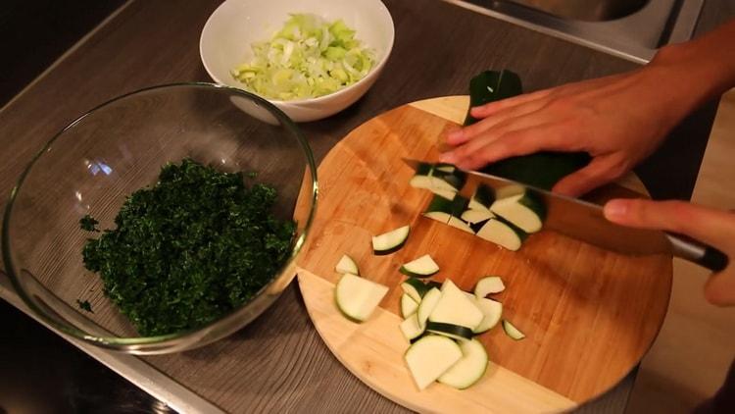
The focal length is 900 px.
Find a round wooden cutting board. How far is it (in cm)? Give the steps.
Location: (536, 297)
Edge pixels: (318, 200), (633, 365)
Size in the image = sqrt((633 - 318)**2 + (365 - 200)**2) = 356 px
Physical size ~ 28.0 cm
Distance from the camera = focal length * physical size / size in the image = 900 * 28.0 / 356 = 70.8 cm
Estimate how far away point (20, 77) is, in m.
0.842
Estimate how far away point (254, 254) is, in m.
0.679
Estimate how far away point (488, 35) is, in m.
0.895
